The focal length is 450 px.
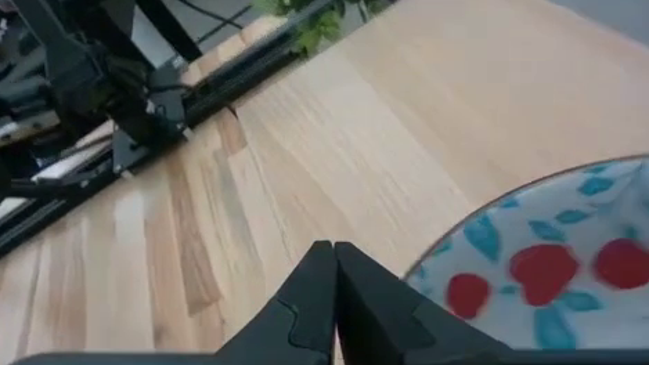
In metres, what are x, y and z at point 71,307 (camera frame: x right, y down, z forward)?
(-0.301, 0.149, 0.509)

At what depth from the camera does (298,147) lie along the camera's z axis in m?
0.279

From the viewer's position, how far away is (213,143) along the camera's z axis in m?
0.583

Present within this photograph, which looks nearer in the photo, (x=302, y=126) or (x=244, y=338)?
(x=244, y=338)

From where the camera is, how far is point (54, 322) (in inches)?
19.88

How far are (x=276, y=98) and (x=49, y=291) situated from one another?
0.436m

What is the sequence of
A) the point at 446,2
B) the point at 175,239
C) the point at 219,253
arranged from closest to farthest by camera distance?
the point at 446,2
the point at 219,253
the point at 175,239

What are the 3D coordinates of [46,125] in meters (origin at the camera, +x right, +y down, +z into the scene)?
(-0.195, -0.040, 0.299)

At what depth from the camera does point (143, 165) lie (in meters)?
0.622

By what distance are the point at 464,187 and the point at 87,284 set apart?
482mm

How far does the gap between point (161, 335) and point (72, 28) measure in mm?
363

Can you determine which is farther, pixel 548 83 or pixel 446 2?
pixel 446 2

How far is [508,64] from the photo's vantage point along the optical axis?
24.7cm

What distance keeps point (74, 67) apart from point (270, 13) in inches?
9.35

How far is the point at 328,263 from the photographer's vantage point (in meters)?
0.092

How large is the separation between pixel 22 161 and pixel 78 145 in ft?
1.498

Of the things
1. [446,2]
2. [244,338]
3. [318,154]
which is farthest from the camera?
[446,2]

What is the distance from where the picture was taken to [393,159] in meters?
0.241

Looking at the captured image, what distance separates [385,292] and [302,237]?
0.521 feet

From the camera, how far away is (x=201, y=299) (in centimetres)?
43.5

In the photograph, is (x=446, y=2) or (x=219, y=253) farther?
(x=219, y=253)

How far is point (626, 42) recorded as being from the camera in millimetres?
224

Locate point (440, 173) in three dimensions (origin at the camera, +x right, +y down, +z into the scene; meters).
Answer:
(0.056, -0.004, 0.223)
